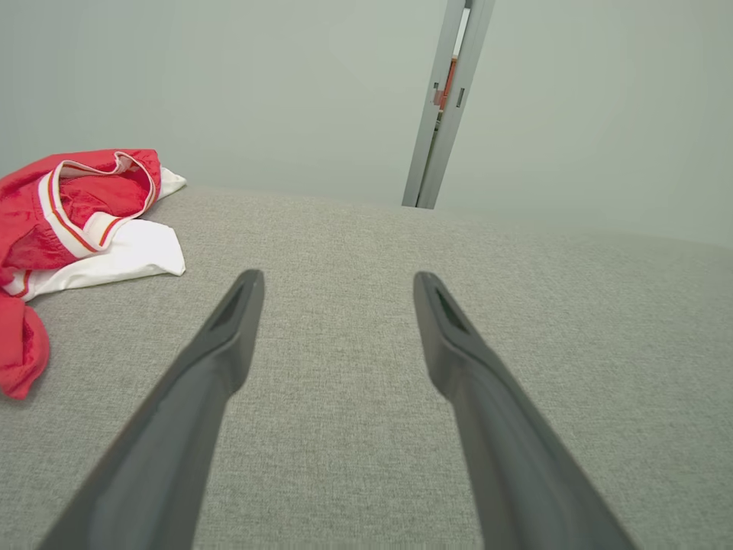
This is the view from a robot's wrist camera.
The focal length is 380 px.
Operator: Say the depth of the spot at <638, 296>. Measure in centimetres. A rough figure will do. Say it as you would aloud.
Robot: thirty-nine centimetres
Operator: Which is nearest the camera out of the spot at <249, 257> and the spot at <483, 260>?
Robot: the spot at <249, 257>
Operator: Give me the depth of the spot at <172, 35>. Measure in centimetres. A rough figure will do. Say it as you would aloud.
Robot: sixty-two centimetres
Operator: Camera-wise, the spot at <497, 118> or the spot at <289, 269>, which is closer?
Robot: the spot at <289, 269>
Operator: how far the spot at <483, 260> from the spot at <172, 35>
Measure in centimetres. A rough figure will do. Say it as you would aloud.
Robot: sixty-seven centimetres
